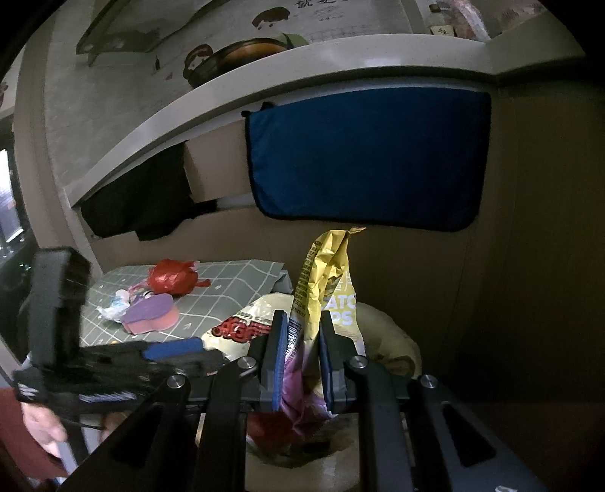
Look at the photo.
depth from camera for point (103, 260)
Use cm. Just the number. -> 71.8
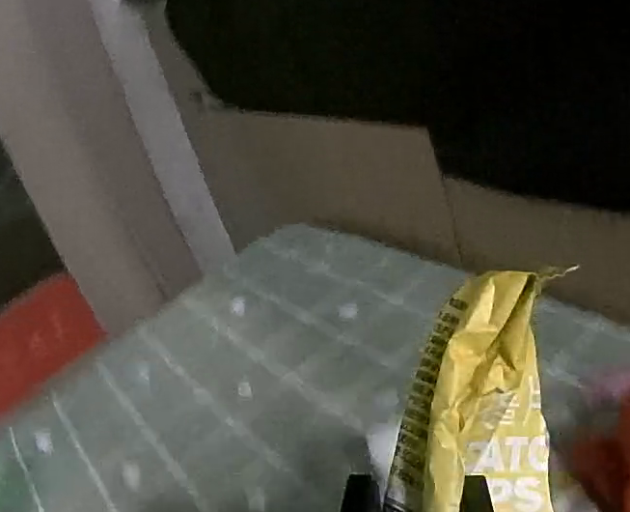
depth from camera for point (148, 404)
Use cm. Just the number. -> 41.9
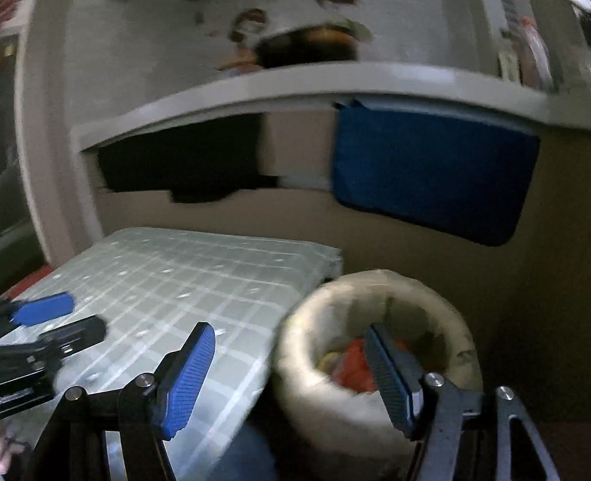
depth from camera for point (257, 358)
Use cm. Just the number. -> 28.2
